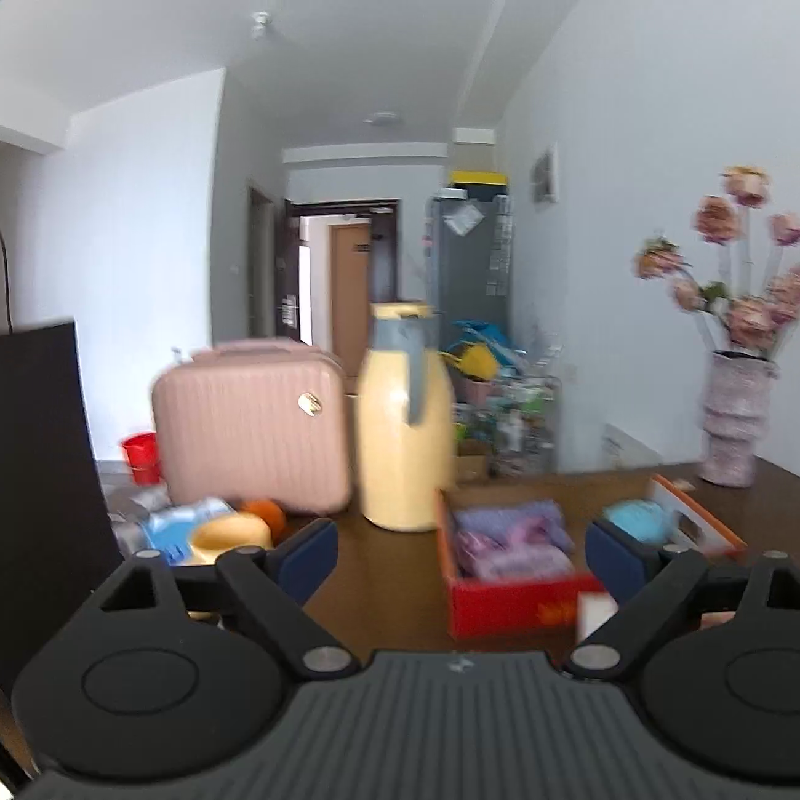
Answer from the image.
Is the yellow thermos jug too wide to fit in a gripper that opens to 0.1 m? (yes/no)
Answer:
Yes.
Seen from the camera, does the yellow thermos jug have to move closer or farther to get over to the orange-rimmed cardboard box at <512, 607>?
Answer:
Closer.
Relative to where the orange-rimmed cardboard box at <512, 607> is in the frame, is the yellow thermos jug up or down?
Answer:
Up.
